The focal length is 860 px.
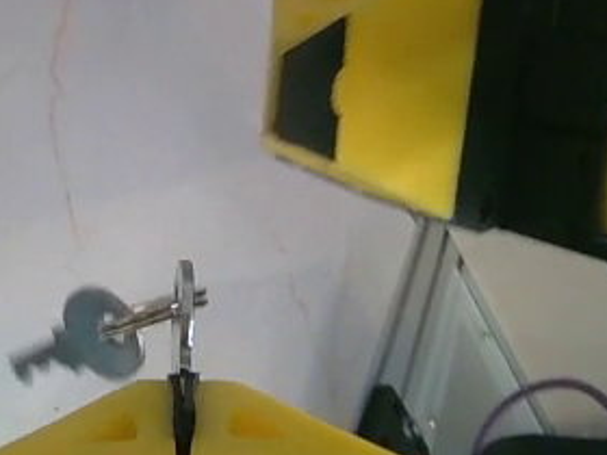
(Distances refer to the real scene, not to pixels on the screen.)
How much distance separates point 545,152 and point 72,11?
29.5 cm

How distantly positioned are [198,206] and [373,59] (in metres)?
0.332

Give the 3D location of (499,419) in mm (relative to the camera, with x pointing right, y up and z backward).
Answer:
(160, -157, -773)

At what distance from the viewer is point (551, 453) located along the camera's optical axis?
47.2 cm

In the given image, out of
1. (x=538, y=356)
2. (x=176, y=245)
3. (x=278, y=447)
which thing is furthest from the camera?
(x=538, y=356)

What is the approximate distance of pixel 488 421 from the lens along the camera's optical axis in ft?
2.458

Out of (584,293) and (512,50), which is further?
(584,293)

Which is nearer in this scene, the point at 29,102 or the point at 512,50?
the point at 512,50

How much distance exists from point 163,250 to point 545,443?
22.0 cm

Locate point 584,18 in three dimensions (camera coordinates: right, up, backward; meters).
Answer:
(0.055, 0.042, -0.175)

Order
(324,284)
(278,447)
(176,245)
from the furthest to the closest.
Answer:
(324,284), (176,245), (278,447)

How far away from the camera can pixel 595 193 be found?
17.8cm

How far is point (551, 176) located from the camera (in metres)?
0.183

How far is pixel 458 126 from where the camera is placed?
0.559ft

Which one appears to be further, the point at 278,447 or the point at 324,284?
the point at 324,284

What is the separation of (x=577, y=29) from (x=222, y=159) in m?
0.338

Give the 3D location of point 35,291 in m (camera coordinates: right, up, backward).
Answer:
(-0.113, -0.027, -0.355)

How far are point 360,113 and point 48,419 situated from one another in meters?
0.252

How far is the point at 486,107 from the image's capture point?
176 millimetres

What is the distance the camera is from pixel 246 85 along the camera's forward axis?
542mm

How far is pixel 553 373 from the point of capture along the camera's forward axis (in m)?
0.848

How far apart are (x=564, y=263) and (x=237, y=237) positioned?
379 millimetres

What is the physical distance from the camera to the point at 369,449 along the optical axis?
7.9 cm
